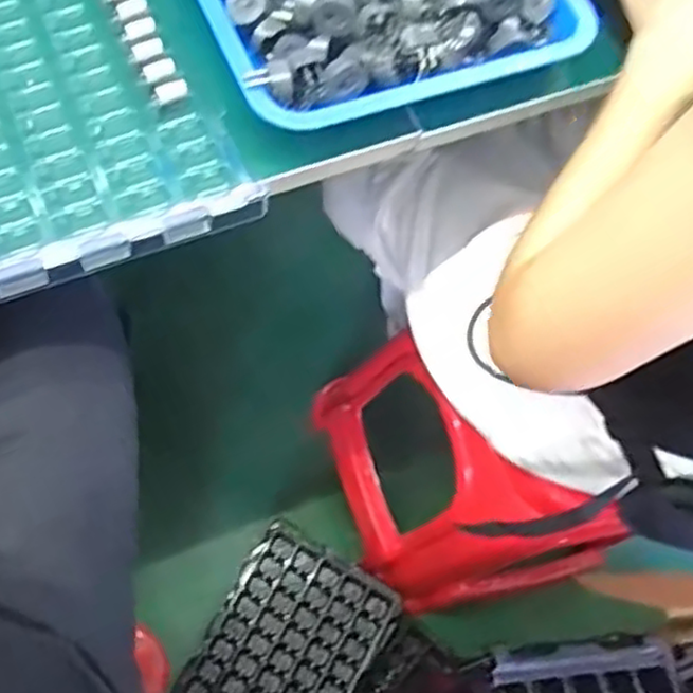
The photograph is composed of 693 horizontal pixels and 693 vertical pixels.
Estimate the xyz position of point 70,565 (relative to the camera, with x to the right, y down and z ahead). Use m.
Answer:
(-0.195, 0.155, 0.476)

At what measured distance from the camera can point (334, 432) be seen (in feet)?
3.596

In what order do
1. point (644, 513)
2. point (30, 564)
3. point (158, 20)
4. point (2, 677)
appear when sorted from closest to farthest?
1. point (2, 677)
2. point (30, 564)
3. point (158, 20)
4. point (644, 513)

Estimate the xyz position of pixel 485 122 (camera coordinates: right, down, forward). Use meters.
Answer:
(0.093, -0.163, 0.560)

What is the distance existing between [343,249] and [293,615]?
567mm

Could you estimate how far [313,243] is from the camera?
117.6 cm

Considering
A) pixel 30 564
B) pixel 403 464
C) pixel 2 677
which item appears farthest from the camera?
pixel 403 464

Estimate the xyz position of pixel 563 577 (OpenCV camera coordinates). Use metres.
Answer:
(0.273, 0.308, 1.051)

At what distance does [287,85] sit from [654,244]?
246 mm

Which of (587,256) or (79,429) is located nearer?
(587,256)

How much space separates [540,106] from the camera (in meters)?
0.564

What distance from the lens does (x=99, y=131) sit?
46.7 centimetres

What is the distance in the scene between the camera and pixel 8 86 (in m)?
0.464

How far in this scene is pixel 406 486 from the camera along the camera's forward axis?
124.1 cm

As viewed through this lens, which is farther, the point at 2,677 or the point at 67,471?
the point at 67,471

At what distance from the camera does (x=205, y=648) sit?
1009mm

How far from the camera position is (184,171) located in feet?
1.534

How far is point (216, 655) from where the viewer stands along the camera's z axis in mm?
1002

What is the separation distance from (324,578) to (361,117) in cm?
74.8

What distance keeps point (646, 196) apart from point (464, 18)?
22.2cm

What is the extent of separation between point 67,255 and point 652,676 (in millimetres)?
625

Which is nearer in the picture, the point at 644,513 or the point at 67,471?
the point at 67,471
